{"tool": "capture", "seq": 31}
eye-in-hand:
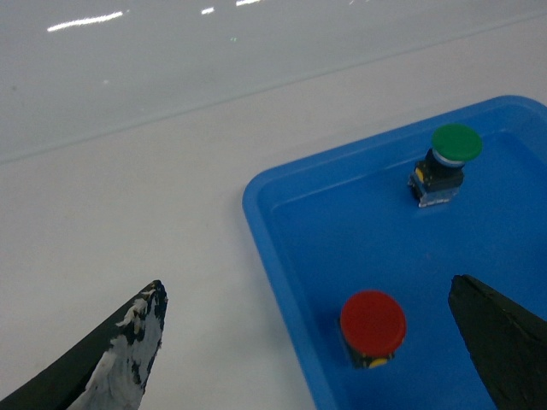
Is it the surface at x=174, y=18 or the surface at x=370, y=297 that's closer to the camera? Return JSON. {"estimate": "surface at x=370, y=297"}
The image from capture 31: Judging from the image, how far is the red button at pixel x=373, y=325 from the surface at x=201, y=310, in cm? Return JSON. {"estimate_cm": 15.0}
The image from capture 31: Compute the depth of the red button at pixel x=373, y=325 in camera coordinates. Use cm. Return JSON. {"estimate_cm": 20.5}
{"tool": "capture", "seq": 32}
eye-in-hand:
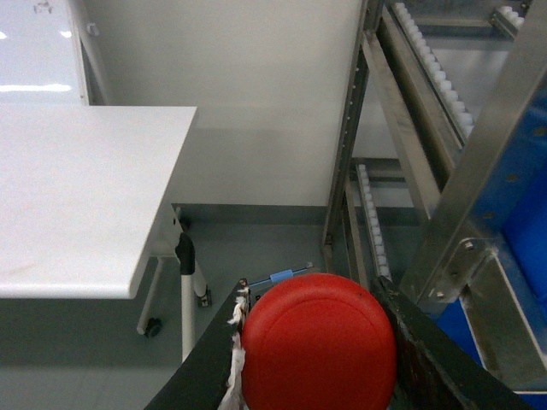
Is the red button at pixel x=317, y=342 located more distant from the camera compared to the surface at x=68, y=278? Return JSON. {"estimate": false}
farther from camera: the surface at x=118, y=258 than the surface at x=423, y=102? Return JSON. {"estimate": false}
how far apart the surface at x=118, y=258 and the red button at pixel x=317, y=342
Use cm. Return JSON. {"estimate_cm": 45.3}
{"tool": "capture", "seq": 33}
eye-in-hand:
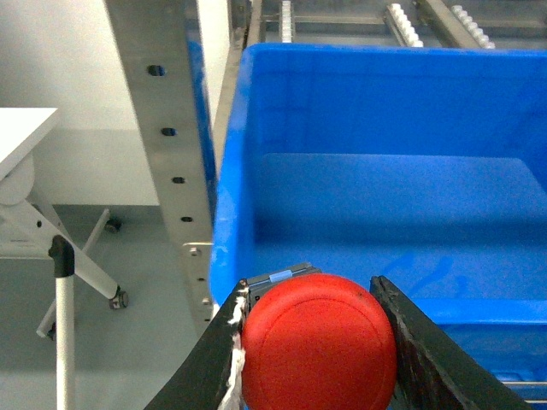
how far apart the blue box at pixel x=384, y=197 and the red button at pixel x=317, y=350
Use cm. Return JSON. {"estimate_cm": 41.6}
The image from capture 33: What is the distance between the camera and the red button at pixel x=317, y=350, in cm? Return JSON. {"estimate_cm": 7.5}
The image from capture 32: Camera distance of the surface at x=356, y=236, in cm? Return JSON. {"estimate_cm": 104.3}
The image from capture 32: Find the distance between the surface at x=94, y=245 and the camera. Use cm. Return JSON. {"estimate_cm": 48.1}
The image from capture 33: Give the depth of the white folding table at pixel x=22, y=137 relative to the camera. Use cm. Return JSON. {"estimate_cm": 67.0}
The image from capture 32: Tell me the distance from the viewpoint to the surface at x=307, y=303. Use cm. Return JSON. {"estimate_cm": 7.9}
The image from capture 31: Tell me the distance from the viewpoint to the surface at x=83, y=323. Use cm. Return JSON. {"estimate_cm": 29.2}
